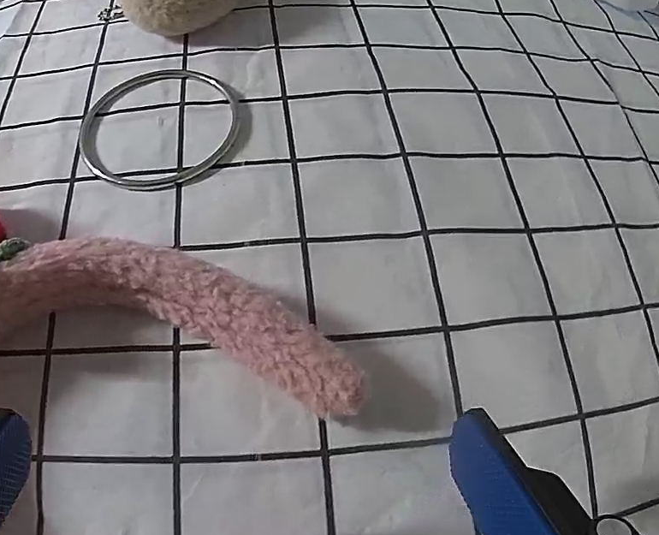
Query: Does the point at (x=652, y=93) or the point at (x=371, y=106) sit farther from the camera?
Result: I'd go with the point at (x=652, y=93).
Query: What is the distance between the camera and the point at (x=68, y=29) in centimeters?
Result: It's about 25.7 cm away.
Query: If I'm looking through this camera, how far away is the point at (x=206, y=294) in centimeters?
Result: The depth is 16.0 cm.
